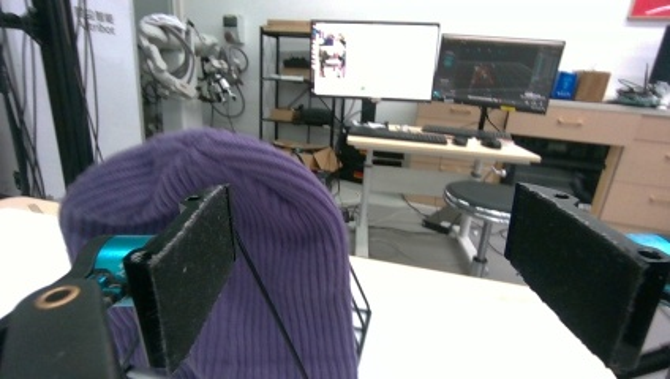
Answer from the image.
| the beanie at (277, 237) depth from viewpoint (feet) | 0.8 |
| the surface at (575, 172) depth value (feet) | 7.6 |
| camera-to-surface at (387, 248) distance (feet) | 6.4 |
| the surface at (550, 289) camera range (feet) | 0.3 |
